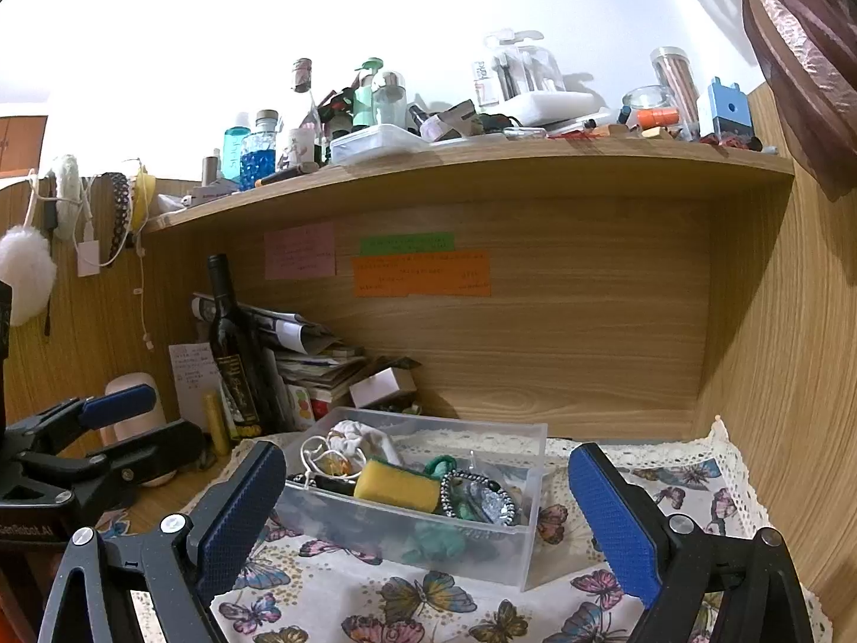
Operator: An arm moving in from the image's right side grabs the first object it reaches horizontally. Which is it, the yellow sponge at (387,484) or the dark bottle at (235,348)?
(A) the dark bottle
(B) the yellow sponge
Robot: B
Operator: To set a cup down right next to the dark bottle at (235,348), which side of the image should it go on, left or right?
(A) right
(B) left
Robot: B
